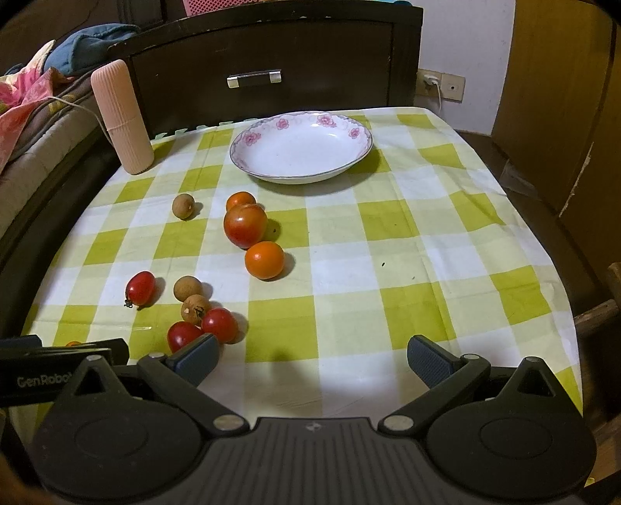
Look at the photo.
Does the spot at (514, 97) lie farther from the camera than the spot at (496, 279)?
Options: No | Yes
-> Yes
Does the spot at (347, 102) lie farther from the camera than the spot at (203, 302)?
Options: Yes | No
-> Yes
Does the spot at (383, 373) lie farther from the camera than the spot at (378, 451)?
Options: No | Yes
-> Yes
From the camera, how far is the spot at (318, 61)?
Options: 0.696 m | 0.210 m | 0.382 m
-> 0.382 m
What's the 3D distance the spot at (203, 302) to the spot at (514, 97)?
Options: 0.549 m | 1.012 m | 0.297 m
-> 1.012 m
